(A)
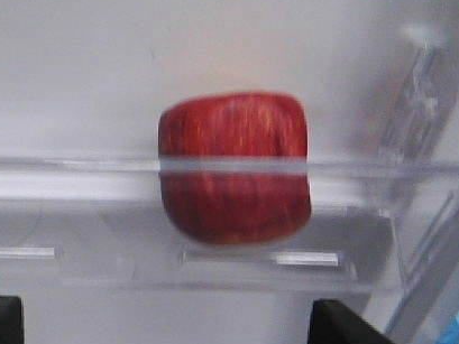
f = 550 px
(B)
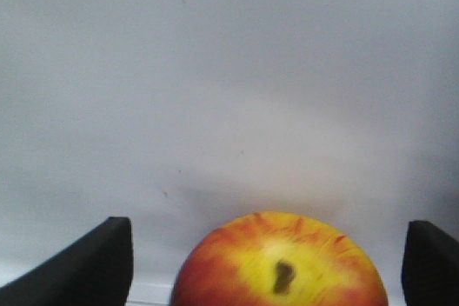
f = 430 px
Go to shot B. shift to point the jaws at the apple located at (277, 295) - Right: 0.1 in, then down: 0.6 in
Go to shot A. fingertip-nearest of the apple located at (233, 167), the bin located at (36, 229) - The apple
